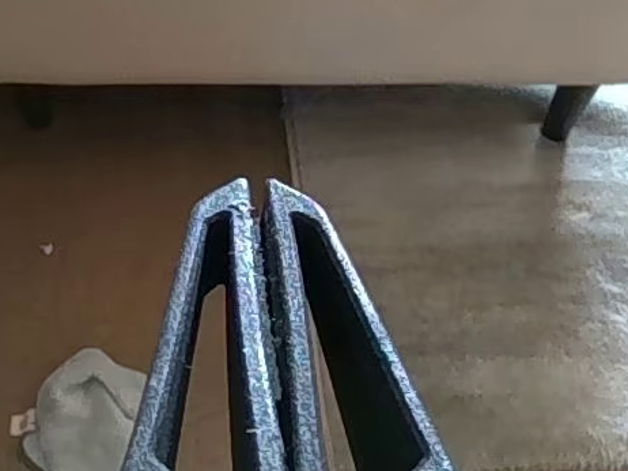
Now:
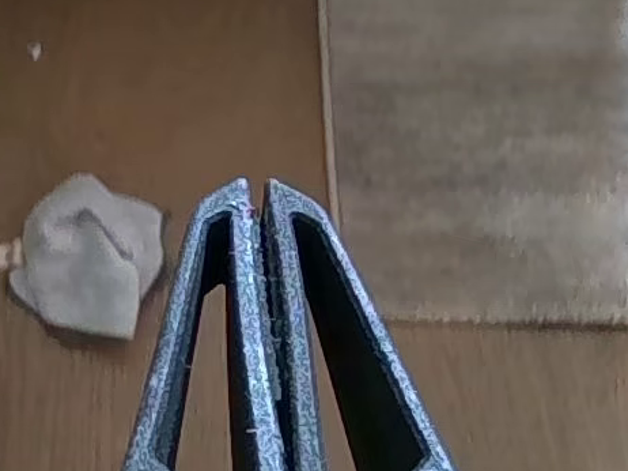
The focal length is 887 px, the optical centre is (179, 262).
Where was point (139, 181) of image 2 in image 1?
[140, 356]
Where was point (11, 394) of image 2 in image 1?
out of view
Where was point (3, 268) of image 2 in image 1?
[17, 435]
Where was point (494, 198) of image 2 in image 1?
[460, 362]
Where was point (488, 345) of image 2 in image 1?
out of view
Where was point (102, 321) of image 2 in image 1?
out of view
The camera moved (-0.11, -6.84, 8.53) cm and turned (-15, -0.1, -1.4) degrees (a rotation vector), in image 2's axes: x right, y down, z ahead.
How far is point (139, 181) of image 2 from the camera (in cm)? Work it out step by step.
In image 1: (140, 356)
Lens distortion: small
Corrected for the turn = (140, 356) rotated by (15, 0.1, 1.4) degrees = (142, 121)
Shift in y = 121 - 181 = -60 px
Pixels from centre = 121 - 262 = -141 px
Depth = (focal length * move down - pixels from centre * move ahead) / shift = (887 * (-6.84) - (-141) * 8.53) / (-60) = (-6067.08 - (-1202.73)) / (-60) = -4864.35 / (-60) = 81.1 cm
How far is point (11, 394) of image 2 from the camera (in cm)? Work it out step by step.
In image 1: out of view, so can't triangulate
Depth: about 73.6 cm
